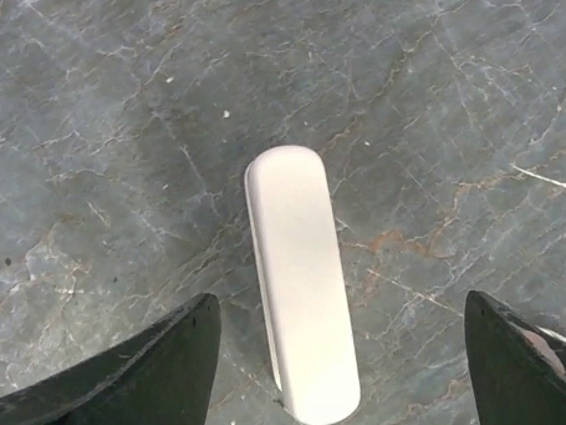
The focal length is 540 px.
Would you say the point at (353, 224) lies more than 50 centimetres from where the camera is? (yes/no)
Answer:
no
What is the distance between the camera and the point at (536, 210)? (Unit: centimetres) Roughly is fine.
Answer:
Approximately 26 centimetres.
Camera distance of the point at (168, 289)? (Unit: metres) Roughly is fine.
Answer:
It's roughly 0.23 metres from the lens.
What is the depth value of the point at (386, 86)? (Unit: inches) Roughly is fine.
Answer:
Maybe 10 inches.
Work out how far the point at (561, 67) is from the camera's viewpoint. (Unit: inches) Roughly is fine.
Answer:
Close to 10 inches.
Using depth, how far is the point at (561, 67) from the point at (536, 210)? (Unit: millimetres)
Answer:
Close to 72 millimetres.
